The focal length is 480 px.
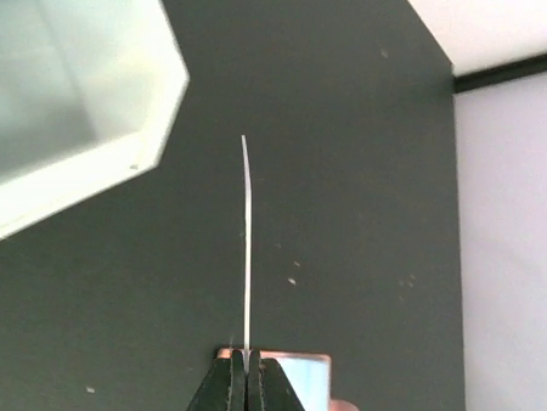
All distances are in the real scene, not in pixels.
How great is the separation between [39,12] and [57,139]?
0.228 feet

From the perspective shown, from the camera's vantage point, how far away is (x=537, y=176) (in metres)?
0.869

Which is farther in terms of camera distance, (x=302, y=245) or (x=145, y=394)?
(x=302, y=245)

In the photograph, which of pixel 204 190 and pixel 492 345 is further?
pixel 492 345

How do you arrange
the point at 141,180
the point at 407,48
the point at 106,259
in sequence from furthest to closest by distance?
1. the point at 407,48
2. the point at 141,180
3. the point at 106,259

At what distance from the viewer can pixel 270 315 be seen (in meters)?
0.398

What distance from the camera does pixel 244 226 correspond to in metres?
0.385

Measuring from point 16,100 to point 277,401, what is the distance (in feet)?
0.762

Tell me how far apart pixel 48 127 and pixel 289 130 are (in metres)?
0.244

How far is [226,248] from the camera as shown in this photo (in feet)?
1.195

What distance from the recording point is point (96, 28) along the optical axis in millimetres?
249

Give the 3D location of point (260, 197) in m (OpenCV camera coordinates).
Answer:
(-0.011, -0.006, 0.406)

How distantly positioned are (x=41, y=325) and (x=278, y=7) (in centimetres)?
35.8

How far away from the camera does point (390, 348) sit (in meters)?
0.577

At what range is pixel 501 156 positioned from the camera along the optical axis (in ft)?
3.004

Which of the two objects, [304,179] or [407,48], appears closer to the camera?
[304,179]

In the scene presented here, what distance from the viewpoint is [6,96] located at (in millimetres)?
237

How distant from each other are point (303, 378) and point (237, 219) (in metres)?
0.156

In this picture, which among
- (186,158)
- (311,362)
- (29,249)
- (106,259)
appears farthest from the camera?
(311,362)

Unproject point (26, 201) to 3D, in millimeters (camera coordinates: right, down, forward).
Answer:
(-107, -2, 201)

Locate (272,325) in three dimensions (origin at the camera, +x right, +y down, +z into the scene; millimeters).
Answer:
(-1, 100, 400)

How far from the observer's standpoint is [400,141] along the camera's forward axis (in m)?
0.674

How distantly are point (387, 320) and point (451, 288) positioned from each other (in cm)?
25.0
